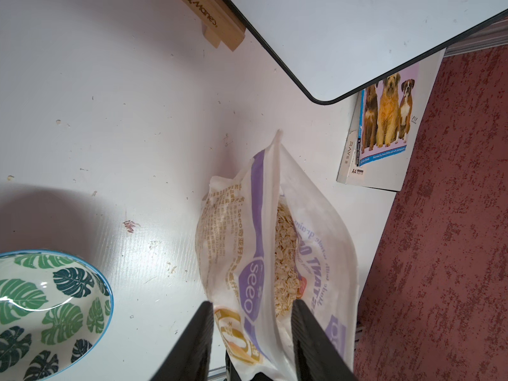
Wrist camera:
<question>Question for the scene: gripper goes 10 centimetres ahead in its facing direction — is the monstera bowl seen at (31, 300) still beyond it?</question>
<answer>No.</answer>
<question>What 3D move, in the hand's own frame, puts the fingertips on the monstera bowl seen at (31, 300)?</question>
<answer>Shift 21.8 centimetres left, 9.9 centimetres down and 8.0 centimetres forward.</answer>
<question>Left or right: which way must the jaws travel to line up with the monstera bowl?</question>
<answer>My answer: left.</answer>
